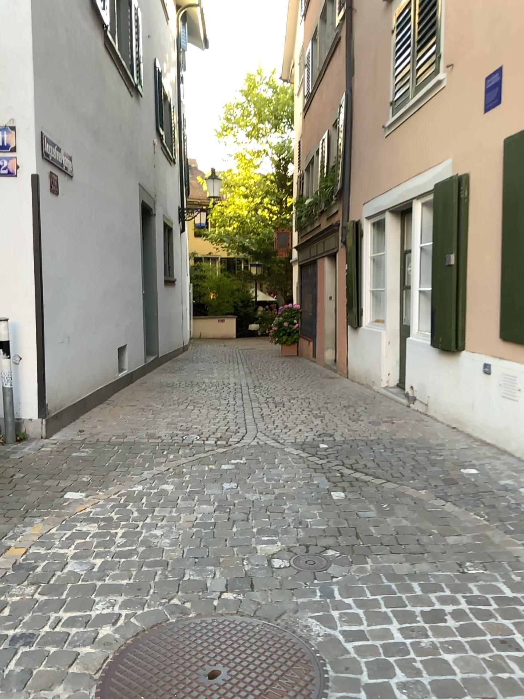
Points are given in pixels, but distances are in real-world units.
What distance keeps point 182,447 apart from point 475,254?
2.89 meters

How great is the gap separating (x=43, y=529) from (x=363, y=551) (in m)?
1.62

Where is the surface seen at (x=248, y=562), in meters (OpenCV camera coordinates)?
(-0.06, 1.00, 2.63)

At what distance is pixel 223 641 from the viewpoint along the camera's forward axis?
203 centimetres

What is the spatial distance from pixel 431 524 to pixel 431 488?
0.57 metres

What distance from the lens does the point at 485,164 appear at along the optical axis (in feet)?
15.3

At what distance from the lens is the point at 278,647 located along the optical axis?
6.55ft

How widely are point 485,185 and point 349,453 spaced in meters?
2.39

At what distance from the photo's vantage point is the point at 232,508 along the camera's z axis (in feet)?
10.9

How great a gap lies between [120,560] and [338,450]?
2.27 m

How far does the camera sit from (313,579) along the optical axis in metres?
2.47

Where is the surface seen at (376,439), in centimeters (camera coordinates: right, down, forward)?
(97, 82, 485)

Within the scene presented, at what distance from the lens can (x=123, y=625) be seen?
6.99 feet

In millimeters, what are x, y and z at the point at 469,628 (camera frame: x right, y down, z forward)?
(749, 1027, 2086)

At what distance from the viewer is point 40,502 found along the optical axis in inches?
133

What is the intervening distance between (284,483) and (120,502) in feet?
3.42

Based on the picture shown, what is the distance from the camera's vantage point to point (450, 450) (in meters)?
4.45

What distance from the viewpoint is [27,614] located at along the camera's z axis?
7.19 feet
